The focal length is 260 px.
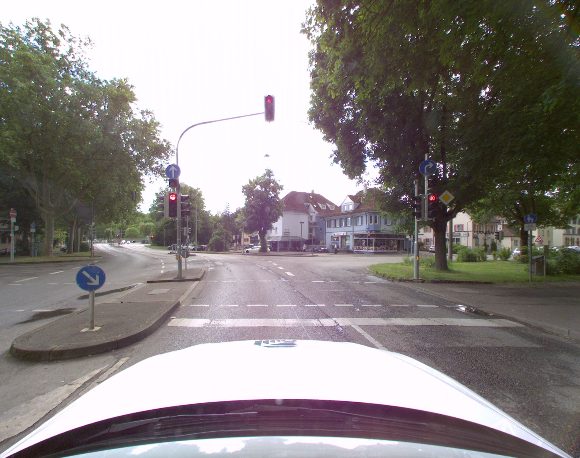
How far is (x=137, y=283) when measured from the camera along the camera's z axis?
9.90m

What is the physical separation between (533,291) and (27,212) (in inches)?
1542

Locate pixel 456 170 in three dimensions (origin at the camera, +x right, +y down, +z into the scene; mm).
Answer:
(7806, -2699, 13129)

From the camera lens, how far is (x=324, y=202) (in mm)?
65953

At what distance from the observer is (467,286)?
9.96 metres

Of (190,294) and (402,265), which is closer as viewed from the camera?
(190,294)

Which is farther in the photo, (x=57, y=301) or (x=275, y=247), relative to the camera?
(x=275, y=247)

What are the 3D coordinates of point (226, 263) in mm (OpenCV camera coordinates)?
(-4760, 2530, 18751)

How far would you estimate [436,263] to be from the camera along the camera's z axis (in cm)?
1518

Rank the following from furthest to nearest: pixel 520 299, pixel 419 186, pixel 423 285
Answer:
pixel 419 186 > pixel 423 285 > pixel 520 299

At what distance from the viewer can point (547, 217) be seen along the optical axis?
2414 cm

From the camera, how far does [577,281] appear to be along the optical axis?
12497 millimetres

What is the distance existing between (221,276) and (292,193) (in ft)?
175

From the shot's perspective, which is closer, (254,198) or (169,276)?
(169,276)

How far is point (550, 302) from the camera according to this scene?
7309 mm

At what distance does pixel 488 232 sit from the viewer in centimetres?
5450

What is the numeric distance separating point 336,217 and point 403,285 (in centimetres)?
4315

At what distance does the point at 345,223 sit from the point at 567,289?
132 ft

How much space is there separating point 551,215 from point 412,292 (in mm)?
23323

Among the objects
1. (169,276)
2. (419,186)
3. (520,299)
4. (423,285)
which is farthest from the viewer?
(419,186)

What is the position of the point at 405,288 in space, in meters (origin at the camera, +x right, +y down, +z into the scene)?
(3.93, 2.04, 9.19)

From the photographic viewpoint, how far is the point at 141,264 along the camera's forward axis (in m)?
18.4

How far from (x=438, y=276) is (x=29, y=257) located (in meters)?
30.9
